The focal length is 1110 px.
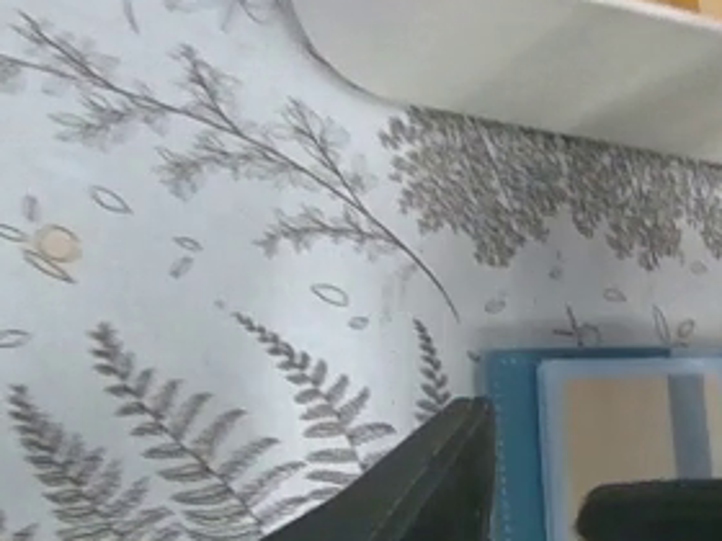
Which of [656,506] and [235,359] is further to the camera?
[235,359]

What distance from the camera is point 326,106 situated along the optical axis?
27.9 centimetres

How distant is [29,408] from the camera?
240 mm

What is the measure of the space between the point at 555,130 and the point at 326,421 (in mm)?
99

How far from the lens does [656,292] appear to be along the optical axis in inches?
12.08

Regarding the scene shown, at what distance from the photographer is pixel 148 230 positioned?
0.842 ft

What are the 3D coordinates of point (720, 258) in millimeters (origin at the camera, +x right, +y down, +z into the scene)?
(107, -4, 320)

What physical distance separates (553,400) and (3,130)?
0.138 metres

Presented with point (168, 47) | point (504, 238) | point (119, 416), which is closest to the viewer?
point (119, 416)

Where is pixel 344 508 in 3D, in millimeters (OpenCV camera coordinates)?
(-1, 22, 105)

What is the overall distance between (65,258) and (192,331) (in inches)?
1.14

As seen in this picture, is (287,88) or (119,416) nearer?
(119,416)

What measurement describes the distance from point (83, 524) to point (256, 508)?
3.4 centimetres

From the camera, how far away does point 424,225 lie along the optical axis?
28.3cm

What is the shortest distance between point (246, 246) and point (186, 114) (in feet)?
0.105

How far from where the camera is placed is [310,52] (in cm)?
28.0

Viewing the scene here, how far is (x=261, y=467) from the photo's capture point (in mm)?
255

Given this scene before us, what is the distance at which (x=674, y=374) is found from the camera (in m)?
0.302

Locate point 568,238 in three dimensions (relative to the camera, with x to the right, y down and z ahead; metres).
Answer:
(0.056, -0.009, 0.299)

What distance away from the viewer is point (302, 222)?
0.270 meters

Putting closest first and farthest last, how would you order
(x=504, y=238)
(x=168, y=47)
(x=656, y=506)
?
(x=656, y=506) < (x=168, y=47) < (x=504, y=238)

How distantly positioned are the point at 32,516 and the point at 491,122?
14.3 cm

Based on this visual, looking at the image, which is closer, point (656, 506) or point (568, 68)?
point (656, 506)
